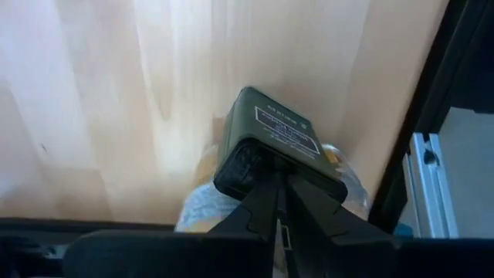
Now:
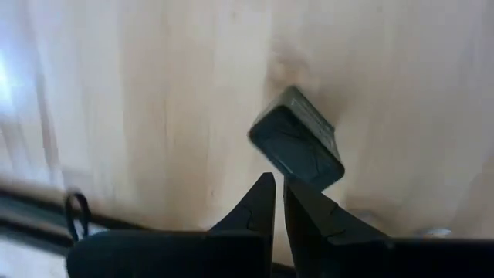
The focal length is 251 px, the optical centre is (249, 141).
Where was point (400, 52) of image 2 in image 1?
out of view
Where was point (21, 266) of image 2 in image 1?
out of view
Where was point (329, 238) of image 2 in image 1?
on the gripper
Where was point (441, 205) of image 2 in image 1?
[320, 114]
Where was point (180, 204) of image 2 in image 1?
[4, 173]
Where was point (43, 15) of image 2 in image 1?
out of view
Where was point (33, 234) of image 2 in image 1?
out of view
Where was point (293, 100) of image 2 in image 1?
moved
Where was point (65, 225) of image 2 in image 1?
out of view
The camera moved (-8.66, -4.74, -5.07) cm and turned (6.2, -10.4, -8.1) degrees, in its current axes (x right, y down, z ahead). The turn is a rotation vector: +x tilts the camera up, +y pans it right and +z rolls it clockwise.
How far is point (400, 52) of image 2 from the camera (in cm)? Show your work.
Same point in image 1: out of view, so can't triangulate
Estimated depth ≈ 18.6 cm
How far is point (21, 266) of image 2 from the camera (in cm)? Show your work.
Same point in image 1: out of view, so can't triangulate
Estimated depth ≈ 39.8 cm
